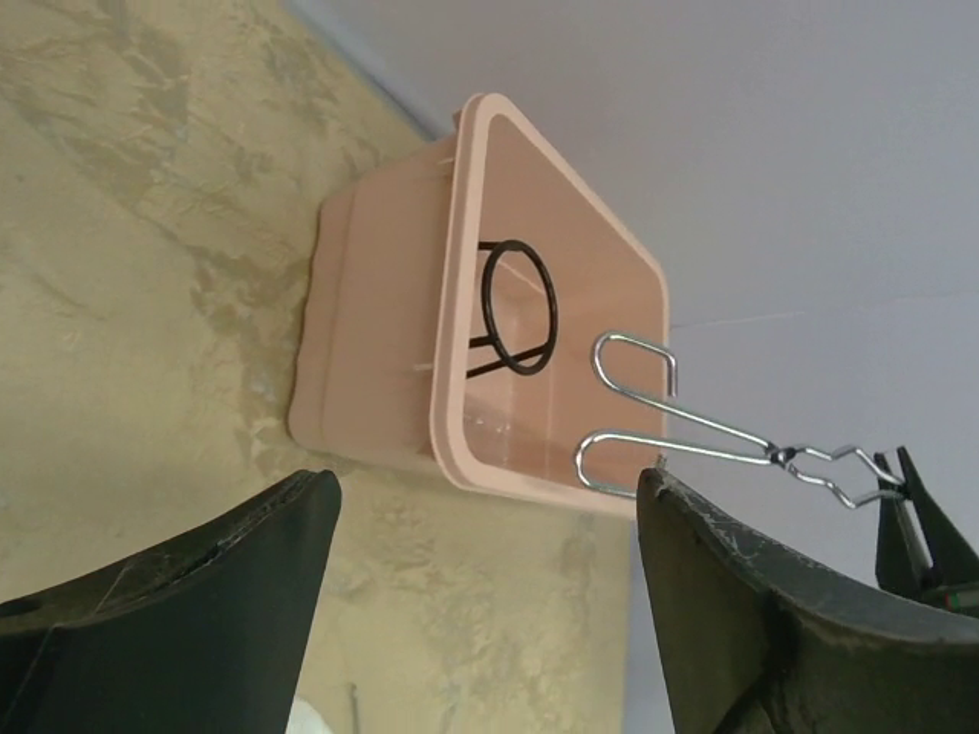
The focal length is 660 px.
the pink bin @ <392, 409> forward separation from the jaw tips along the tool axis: 13 cm
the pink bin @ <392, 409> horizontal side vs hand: left
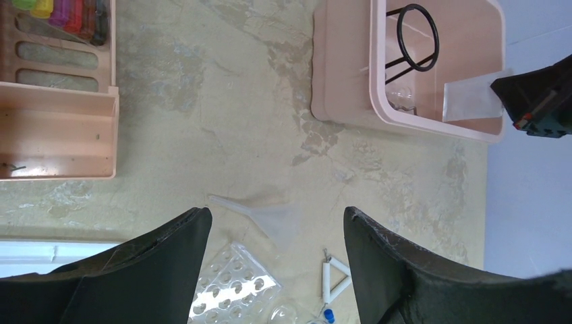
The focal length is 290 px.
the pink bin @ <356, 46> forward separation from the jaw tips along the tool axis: 23 cm
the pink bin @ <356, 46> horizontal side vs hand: right
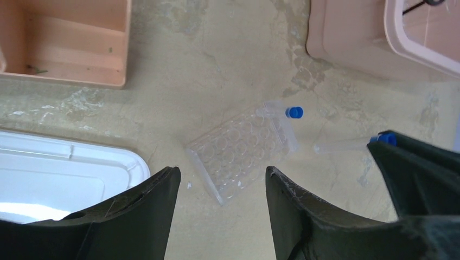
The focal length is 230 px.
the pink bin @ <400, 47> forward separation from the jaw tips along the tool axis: 13 cm
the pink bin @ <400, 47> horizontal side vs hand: right
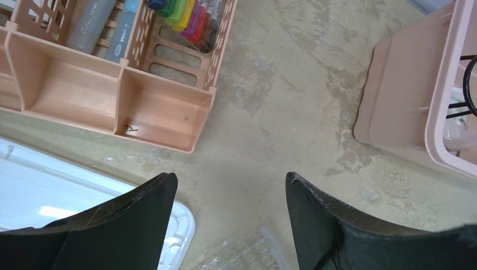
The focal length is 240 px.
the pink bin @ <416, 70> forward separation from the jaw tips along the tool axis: 18 cm
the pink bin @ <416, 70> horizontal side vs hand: right
